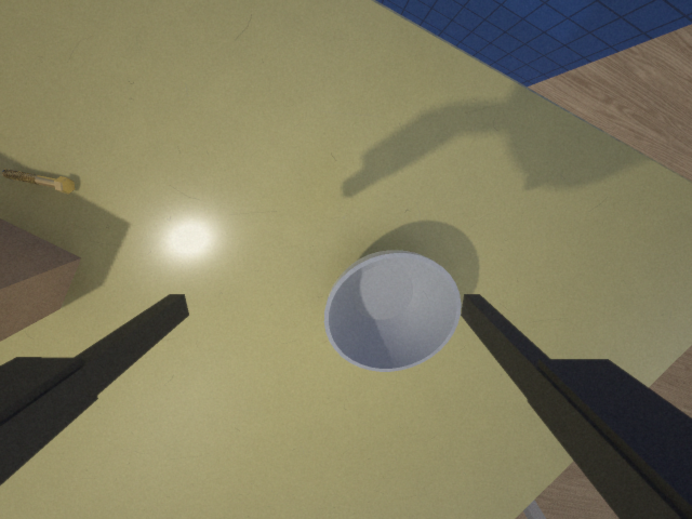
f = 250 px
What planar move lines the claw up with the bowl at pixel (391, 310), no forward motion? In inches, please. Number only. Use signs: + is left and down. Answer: (-1.8, 2.5)
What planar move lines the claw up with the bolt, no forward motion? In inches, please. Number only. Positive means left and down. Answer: (7.3, -1.7)
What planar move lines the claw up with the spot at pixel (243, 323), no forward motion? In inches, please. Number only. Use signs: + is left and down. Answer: (3.2, 2.9)
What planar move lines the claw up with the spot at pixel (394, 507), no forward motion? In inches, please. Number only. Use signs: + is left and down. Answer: (-2.7, 14.3)
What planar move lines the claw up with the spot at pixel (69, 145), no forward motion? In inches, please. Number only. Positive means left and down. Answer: (6.7, -2.6)
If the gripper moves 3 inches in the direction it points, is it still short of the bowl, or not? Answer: yes
